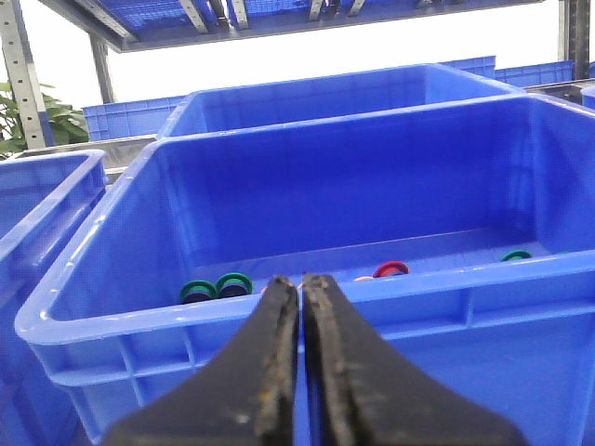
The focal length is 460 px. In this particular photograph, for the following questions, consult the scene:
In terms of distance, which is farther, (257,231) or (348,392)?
(257,231)

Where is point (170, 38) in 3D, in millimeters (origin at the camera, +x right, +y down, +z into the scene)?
(-508, -659, 1840)

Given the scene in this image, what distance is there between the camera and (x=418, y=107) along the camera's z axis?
0.512 meters

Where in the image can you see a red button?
[390,269]

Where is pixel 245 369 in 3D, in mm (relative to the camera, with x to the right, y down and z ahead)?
(-8, 26, 71)

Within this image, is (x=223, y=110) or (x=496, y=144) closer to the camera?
(x=496, y=144)

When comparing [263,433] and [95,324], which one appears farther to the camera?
[95,324]

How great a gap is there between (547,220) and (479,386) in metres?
0.316

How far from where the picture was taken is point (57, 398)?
31.4 cm

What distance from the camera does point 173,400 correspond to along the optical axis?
6.2 cm

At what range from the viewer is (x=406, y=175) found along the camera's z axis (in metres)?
0.523

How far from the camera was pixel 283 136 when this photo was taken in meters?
0.490

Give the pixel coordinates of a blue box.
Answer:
[102,312]

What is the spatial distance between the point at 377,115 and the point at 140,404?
36.8cm

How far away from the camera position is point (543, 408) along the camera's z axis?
10.16 inches

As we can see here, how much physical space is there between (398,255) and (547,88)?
2.797ft

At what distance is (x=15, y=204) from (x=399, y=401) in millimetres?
533

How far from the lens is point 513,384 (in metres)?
0.248

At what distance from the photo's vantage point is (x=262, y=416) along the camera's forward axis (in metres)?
0.057
